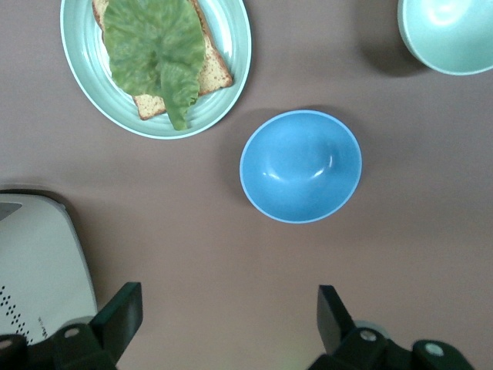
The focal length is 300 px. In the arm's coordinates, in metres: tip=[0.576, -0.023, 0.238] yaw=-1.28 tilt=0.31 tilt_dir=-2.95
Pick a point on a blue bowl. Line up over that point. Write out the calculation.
Blue bowl: pixel (300, 163)
Going straight down, the gripper lands at: (244, 178)
Gap right in the picture ≈ 0.069 m
Gap up in the picture ≈ 0.003 m
Picture right, in the arm's axes = (cos(yaw), sin(yaw)) = (cos(-1.28), sin(-1.28)) = (0.287, -0.958)
Picture up, in the arm's axes = (-sin(yaw), cos(yaw)) = (0.958, 0.287)
Move = gap right * picture right + gap up * picture up = 0.069 * (0.287, -0.958) + 0.003 * (0.958, 0.287) = (0.023, -0.065) m
New position = tip + move = (0.576, -0.023) + (0.023, -0.065) = (0.599, -0.088) m
Length of the move = sqrt(0.023^2 + (-0.065)^2) = 0.069 m
Lined up before the move (within 0.02 m)? 0.069 >= 0.02, so no
